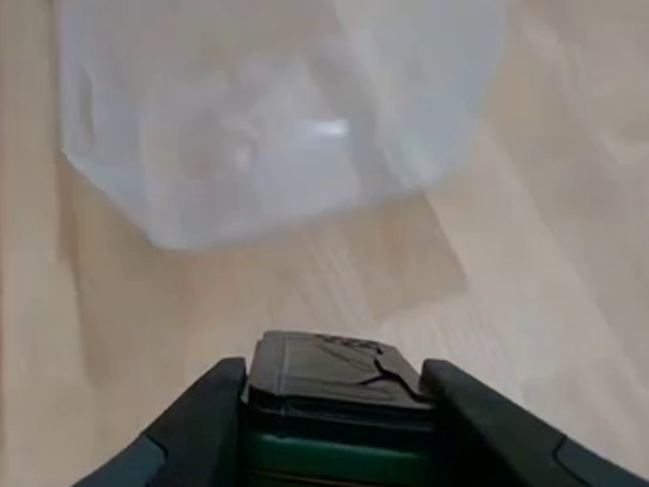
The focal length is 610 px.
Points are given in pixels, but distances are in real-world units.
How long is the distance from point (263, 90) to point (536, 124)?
0.157 m

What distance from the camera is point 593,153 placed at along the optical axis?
0.320 m

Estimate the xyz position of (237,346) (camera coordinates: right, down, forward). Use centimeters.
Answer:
(-4.2, 4.9, 28.7)

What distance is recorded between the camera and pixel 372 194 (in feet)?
1.062

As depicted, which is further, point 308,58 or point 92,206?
point 308,58

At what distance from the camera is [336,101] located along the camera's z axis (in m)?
0.363

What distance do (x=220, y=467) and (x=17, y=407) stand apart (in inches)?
10.33

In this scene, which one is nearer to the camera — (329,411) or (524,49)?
(329,411)

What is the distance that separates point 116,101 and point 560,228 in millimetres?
275

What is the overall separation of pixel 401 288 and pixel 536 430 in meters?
0.214

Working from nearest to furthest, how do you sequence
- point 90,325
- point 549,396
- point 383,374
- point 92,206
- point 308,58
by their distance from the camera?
point 383,374 → point 549,396 → point 90,325 → point 92,206 → point 308,58

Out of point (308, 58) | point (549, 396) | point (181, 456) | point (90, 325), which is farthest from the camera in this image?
point (308, 58)

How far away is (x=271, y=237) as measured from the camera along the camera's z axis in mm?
318

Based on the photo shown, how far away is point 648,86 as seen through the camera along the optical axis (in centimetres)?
33.8

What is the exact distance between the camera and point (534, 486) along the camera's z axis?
0.219 ft

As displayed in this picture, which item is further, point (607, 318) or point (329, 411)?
point (607, 318)

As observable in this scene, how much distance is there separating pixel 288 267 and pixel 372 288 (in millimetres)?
44

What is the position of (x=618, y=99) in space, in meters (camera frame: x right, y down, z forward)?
(0.154, -0.075, 0.336)

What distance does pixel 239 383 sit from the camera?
9.2 cm

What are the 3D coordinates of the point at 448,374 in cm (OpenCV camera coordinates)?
(2.0, 2.1, 10.0)

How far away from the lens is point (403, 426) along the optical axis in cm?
8.4

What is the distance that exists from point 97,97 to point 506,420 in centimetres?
37.5

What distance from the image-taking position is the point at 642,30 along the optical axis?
1.180 ft
